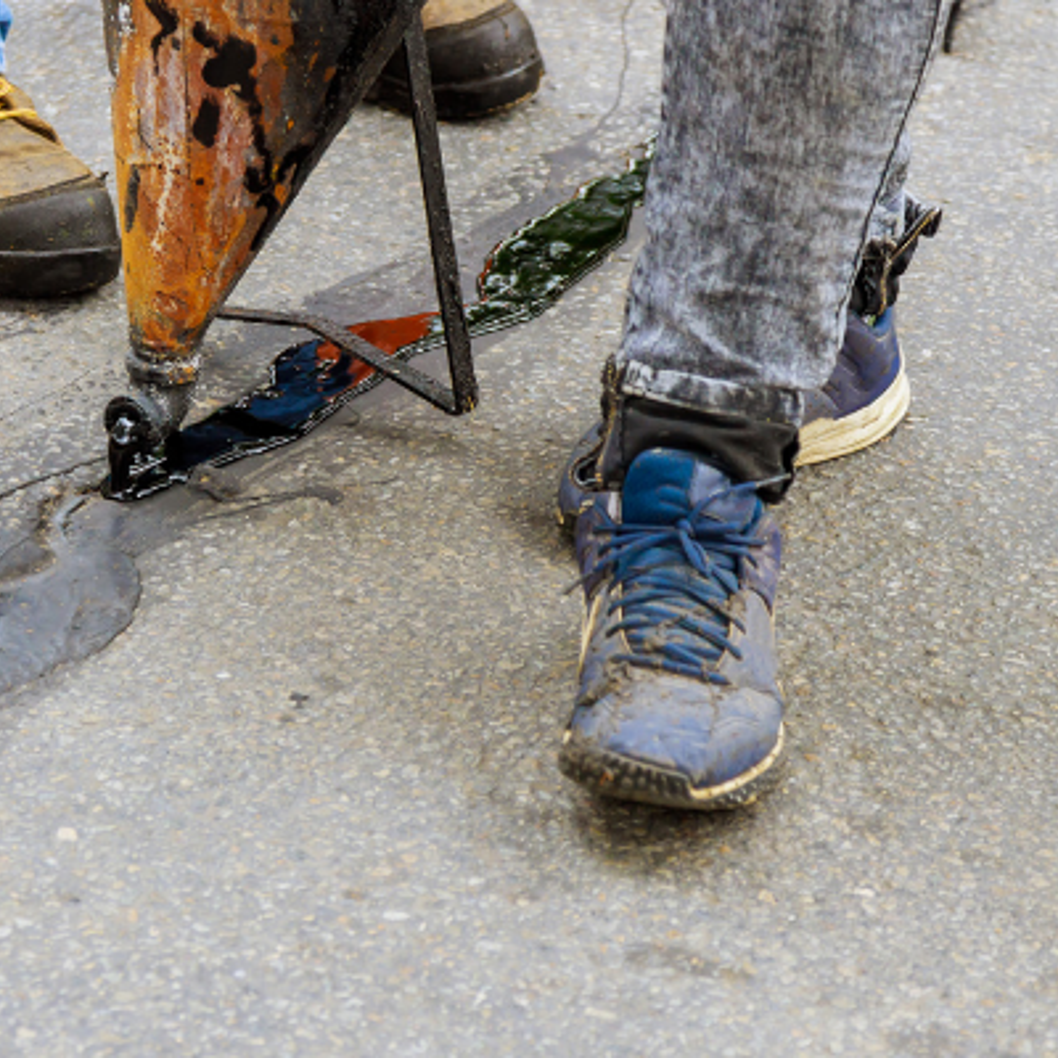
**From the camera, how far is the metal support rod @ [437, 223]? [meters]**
Approximately 2.03 meters

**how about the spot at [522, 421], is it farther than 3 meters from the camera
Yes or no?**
No

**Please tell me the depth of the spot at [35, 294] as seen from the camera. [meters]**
Approximately 2.33 meters

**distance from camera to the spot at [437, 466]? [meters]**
Approximately 2.12 meters

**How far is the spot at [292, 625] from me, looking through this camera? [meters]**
Approximately 1.94 meters

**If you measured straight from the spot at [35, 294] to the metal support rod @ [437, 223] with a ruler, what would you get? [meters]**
Approximately 0.46 meters

